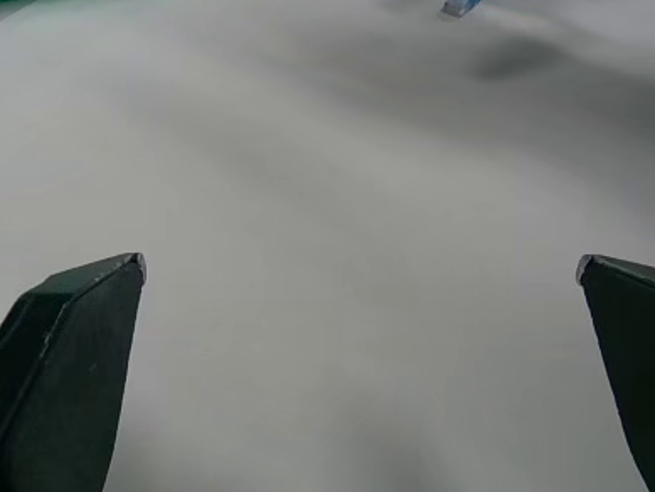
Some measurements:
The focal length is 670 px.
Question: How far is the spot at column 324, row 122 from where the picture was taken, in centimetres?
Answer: 28.7 centimetres

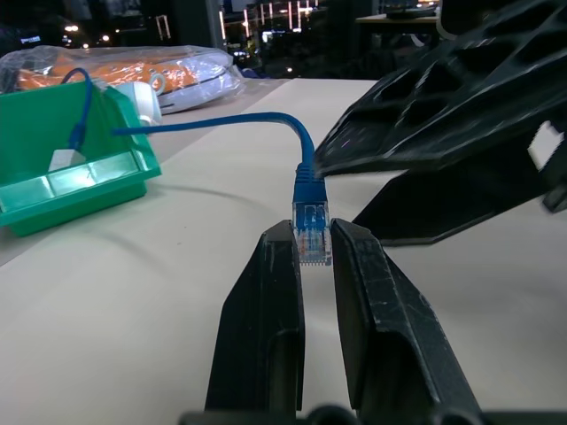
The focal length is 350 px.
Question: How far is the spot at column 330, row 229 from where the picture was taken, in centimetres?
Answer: 9.8 centimetres

